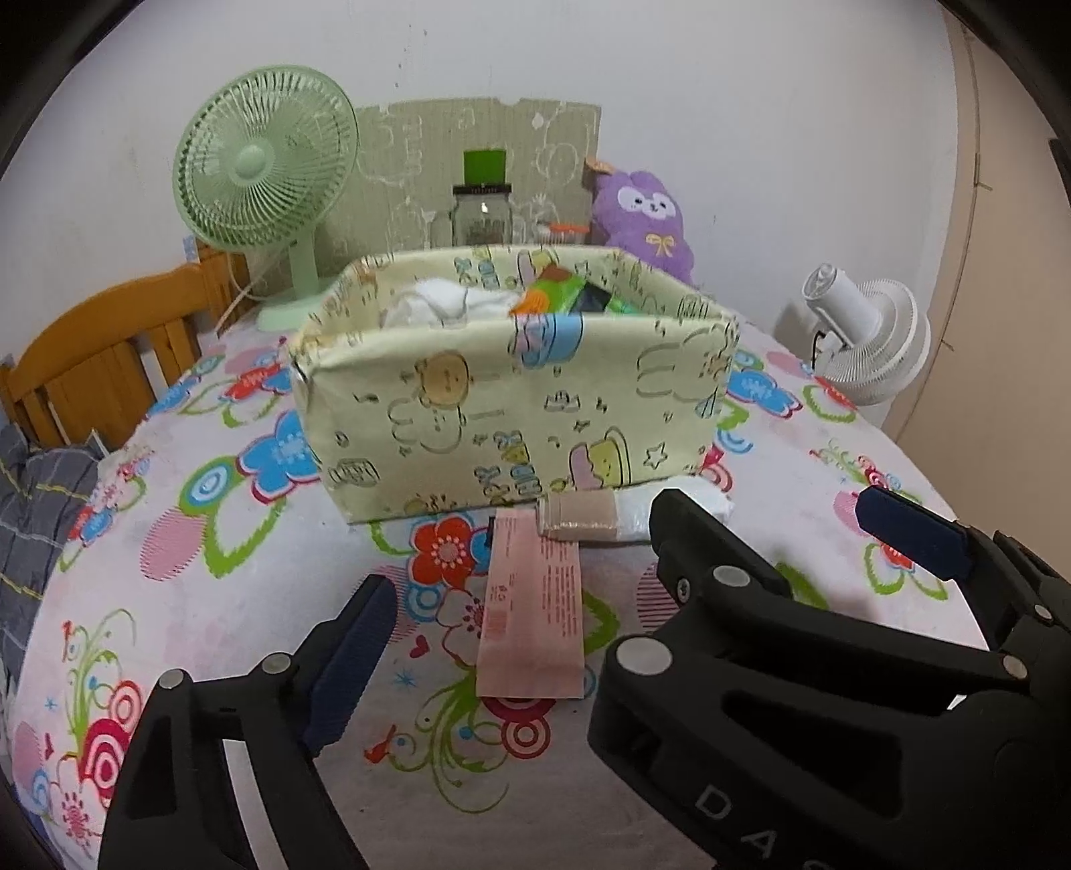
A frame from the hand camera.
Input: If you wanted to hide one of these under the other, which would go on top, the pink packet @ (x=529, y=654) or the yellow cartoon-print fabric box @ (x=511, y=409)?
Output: the yellow cartoon-print fabric box
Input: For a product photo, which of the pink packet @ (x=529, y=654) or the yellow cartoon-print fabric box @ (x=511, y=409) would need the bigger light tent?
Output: the yellow cartoon-print fabric box
